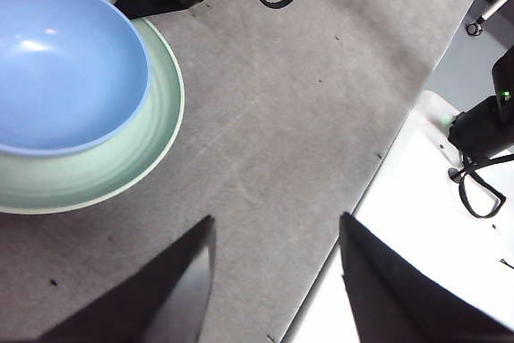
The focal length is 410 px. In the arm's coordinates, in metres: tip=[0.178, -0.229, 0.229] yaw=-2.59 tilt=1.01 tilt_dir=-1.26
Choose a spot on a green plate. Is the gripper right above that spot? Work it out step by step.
Green plate: pixel (121, 168)
Spot straight below the gripper: (174, 332)
Gap right in the picture ≈ -0.057 m
Gap up in the picture ≈ 0.098 m
Picture right, in the arm's axes = (cos(yaw), sin(yaw)) = (cos(-2.59), sin(-2.59)) = (-0.852, -0.524)
Picture up, in the arm's axes = (-sin(yaw), cos(yaw)) = (0.524, -0.852)
Move = gap right × picture right + gap up × picture up = -0.057 × (-0.852, -0.524) + 0.098 × (0.524, -0.852) = (0.100, -0.054) m
Target = tip + move = (0.178, -0.229) + (0.100, -0.054) = (0.278, -0.283) m
Length of the move = √(0.100² + (-0.054)²) = 0.114 m
Lined up (within 0.02 m)? 0.114 ≥ 0.02, so no
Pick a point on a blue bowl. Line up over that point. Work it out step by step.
Blue bowl: pixel (53, 61)
Spot straight below the gripper: (174, 332)
Gap right in the picture ≈ -0.121 m
Gap up in the picture ≈ 0.171 m
Picture right, in the arm's axes = (cos(yaw), sin(yaw)) = (cos(-2.59), sin(-2.59)) = (-0.852, -0.524)
Picture up, in the arm's axes = (-sin(yaw), cos(yaw)) = (0.524, -0.852)
Move = gap right × picture right + gap up × picture up = -0.121 × (-0.852, -0.524) + 0.171 × (0.524, -0.852) = (0.193, -0.082) m
Target = tip + move = (0.178, -0.229) + (0.193, -0.082) = (0.371, -0.311) m
Length of the move = √(0.193² + (-0.082)²) = 0.210 m
Lined up already (within 0.02 m)? 0.210 ≥ 0.02, so no
